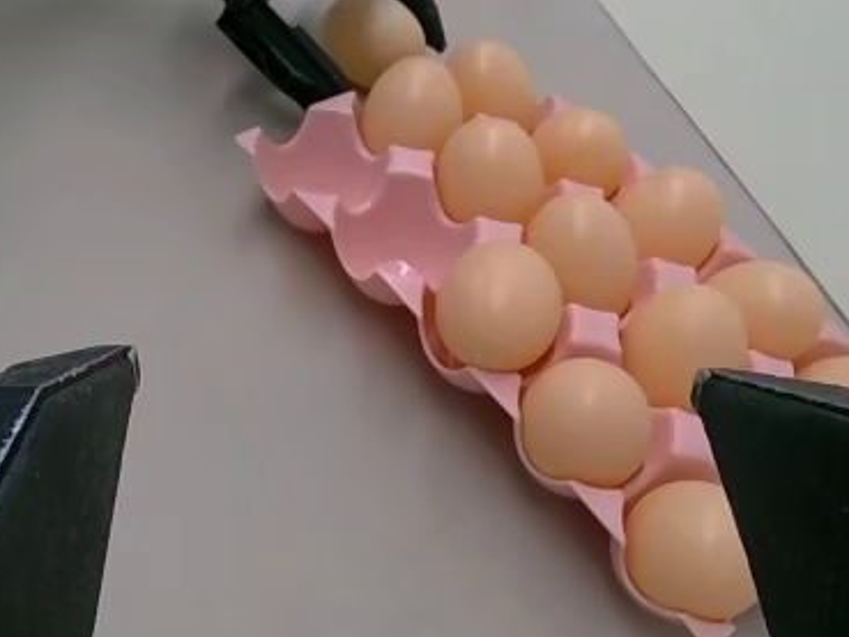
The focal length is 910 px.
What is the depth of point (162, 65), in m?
0.388
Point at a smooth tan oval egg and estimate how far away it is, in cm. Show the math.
Location: (684, 548)
Endpoints: (661, 489), (704, 618)
Size in pixels = sqrt((704 - 661)^2 + (618 - 489)^2) = 136 px
Real size: about 3.6 cm
Distance = focal length * real size / size in pixels = 910 * 3.6 / 136 = 24.1 cm
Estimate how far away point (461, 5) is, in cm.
47.4
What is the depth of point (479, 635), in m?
0.252
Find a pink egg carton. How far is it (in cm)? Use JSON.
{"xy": [378, 205], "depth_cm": 32.4}
